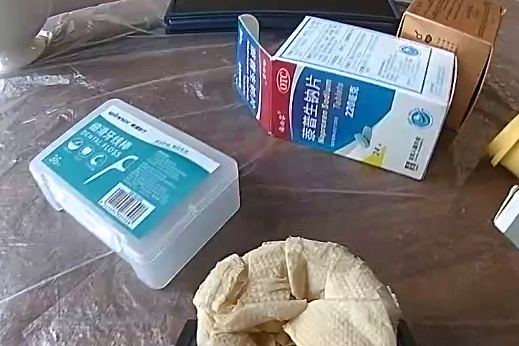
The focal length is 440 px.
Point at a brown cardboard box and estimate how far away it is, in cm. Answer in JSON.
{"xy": [462, 38], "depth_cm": 17.7}
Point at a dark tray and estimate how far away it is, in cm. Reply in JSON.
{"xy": [280, 2], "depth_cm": 26.4}
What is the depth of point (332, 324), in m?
0.103
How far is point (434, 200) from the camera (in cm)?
18.9
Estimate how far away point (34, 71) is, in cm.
24.0
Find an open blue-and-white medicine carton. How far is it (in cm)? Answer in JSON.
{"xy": [348, 95], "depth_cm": 17.3}
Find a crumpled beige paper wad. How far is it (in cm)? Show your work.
Pixel: (298, 335)
Edges: (195, 338), (396, 338)
Apparent size = 396 − 195 = 201 px
Actual size ≈ 4.8 cm
Depth = focal length × actual size / apparent size = 440 × 4.8 / 201 = 10.5 cm
